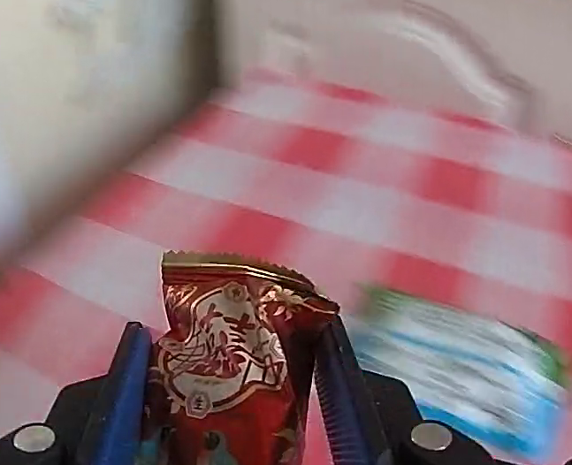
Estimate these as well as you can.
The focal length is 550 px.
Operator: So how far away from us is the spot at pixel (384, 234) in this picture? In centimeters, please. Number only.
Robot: 34.4
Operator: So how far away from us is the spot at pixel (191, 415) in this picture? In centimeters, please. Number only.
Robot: 10.6
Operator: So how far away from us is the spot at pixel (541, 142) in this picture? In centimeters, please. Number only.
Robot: 42.7
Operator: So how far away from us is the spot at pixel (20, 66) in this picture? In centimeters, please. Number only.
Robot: 45.9
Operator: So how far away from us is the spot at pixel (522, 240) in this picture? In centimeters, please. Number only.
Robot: 33.8
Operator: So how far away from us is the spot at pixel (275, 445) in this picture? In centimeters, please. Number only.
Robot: 10.6
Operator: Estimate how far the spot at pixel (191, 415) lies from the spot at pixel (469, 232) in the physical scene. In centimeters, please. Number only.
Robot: 27.8
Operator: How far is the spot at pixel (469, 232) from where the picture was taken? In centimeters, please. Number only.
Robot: 34.4
